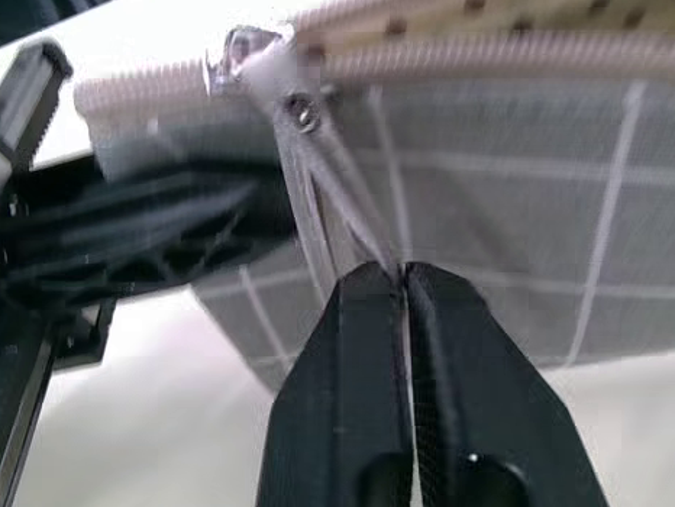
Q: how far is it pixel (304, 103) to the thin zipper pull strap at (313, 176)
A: 1.2 centimeters.
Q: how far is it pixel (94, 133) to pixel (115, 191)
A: 1.2 centimeters.
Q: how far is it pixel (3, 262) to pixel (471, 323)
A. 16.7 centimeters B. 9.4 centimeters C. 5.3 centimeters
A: B
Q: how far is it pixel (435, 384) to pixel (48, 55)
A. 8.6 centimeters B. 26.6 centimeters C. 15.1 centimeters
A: C
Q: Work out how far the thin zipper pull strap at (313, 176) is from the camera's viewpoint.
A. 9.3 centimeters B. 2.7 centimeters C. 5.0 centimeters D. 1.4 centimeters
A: A
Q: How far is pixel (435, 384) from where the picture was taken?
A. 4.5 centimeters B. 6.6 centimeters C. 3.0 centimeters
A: B
